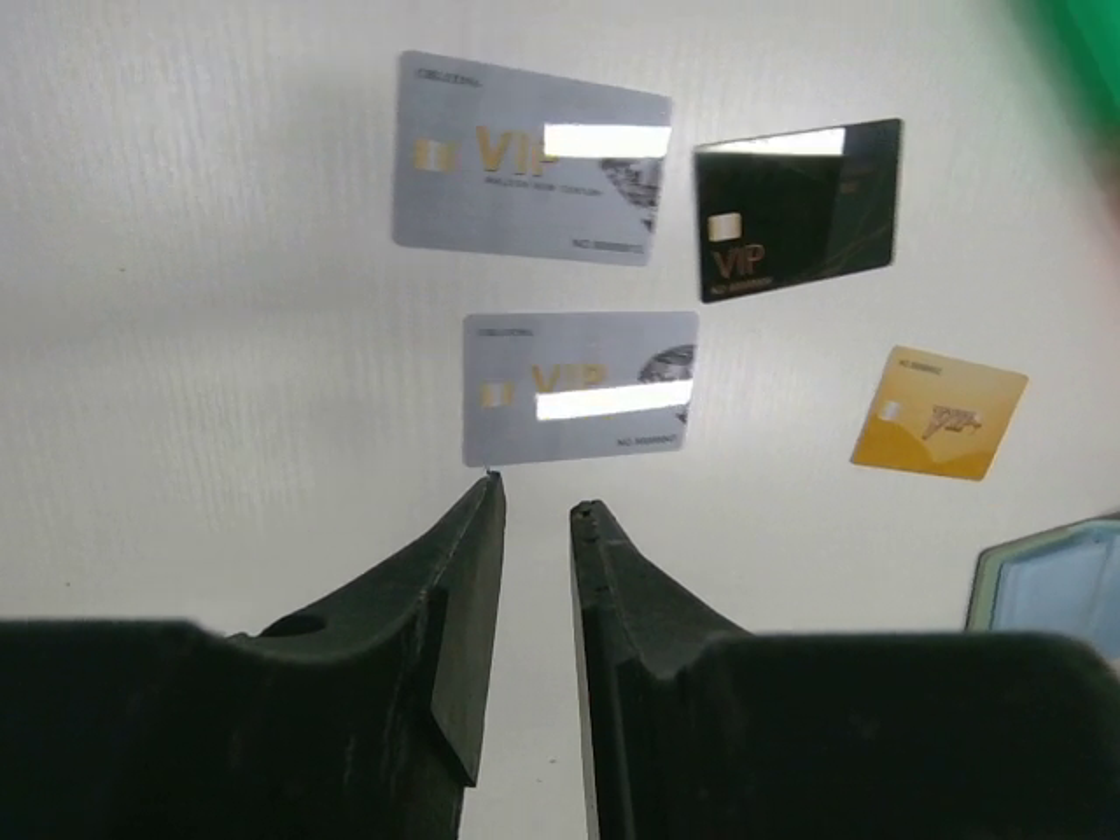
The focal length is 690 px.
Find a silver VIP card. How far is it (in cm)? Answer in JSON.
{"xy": [527, 165], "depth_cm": 21.1}
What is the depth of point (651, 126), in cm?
21.9
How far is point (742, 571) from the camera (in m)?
0.300
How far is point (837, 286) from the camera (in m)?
0.263
